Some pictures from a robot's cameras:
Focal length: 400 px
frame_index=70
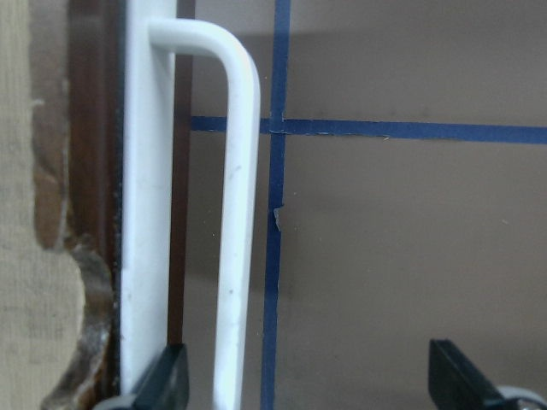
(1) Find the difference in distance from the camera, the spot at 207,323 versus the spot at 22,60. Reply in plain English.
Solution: About 19.9 cm.
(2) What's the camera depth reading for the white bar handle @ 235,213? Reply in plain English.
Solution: That's 11.1 cm.
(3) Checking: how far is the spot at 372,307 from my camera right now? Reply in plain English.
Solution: Close to 26.1 cm.
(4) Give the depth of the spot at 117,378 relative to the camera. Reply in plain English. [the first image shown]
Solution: That's 10.9 cm.
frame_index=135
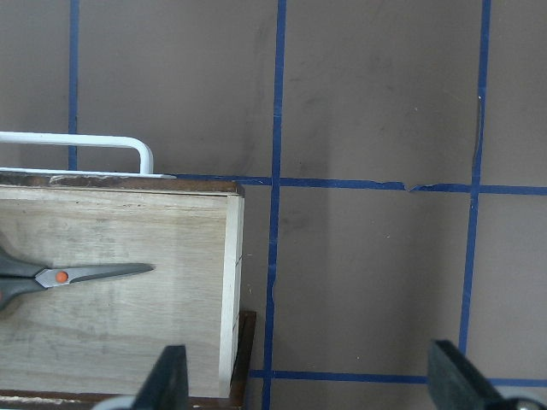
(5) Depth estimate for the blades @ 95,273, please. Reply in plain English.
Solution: The blades @ 95,273 sits about 34.6 cm away.
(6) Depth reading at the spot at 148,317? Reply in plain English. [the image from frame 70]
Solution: It's roughly 11.9 cm from the lens.
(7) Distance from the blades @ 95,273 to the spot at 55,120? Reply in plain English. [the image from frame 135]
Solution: Close to 22.7 cm.
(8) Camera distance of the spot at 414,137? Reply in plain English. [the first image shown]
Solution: The camera is 24.3 cm from the spot at 414,137.
